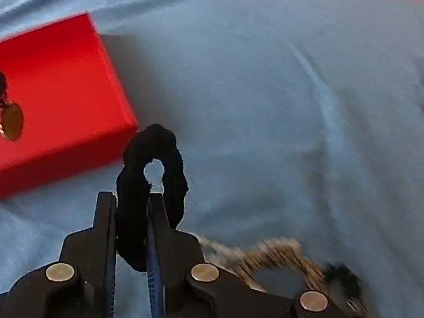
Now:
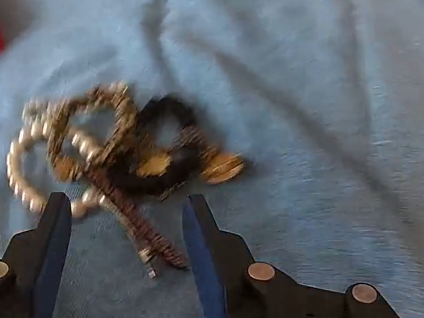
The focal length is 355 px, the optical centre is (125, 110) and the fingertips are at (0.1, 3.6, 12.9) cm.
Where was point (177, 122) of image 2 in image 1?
[342, 287]
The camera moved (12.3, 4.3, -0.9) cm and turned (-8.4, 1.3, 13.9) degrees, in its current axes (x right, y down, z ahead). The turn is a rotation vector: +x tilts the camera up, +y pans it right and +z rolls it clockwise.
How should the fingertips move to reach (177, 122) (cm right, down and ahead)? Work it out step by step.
Match in image 1: (342, 287)
Lens distortion: too large to triangulate
Estimated depth ≈ 19.3 cm
Right of the camera = (x - centre x) · depth / focal length = (177 - 125) · 19.3 / 355 = 2.8 cm
Down from the camera = (y - centre y) · depth / focal length = (122 - 110) · 19.3 / 355 = 0.7 cm
Offset = (right, down, depth) - fingertips = (2.8, 0.7, 19.3) - (0.1, 3.6, 12.9) = (2.7, -2.9, 6.4) cm
Between the fingers? no
